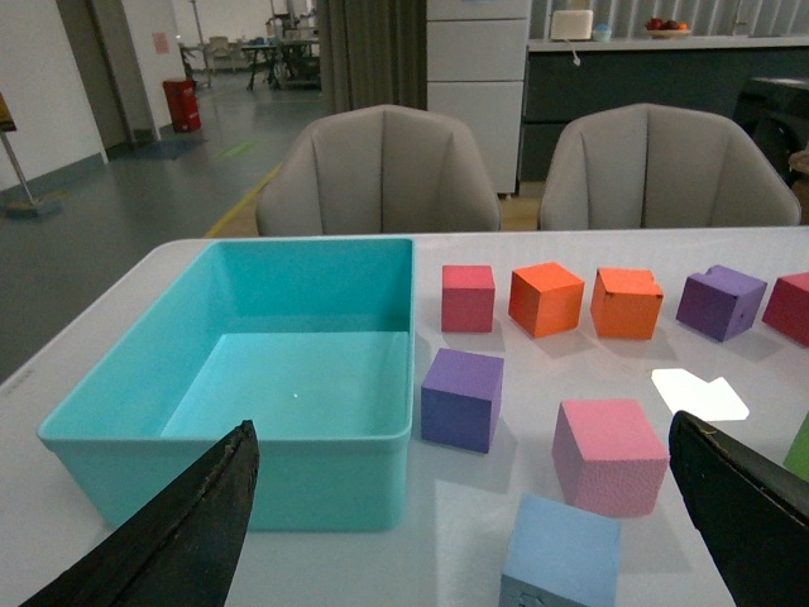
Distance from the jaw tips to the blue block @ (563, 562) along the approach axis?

0.092 m

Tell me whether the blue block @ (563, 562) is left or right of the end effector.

right

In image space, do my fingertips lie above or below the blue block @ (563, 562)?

above

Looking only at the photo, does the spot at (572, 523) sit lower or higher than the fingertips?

lower

